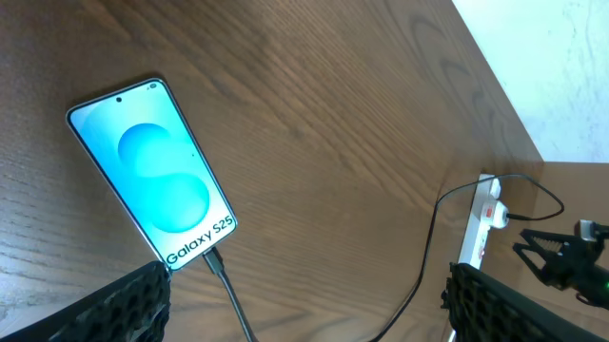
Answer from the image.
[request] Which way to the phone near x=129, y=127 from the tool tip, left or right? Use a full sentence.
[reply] To grasp the phone near x=129, y=127, the jaws have to slide left.
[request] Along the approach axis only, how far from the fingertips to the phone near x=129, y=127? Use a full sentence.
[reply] In the pointing direction, the distance still to close between the jaws and the phone near x=129, y=127 is 14.5cm.
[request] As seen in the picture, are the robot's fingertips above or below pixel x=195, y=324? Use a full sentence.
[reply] In the picture, the robot's fingertips are above pixel x=195, y=324.
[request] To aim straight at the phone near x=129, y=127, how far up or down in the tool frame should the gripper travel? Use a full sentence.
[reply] In the gripper's frame, the phone near x=129, y=127 sits relative to its pointing line, up or down, at 0.2cm up.
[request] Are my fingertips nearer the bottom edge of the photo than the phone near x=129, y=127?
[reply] Yes.
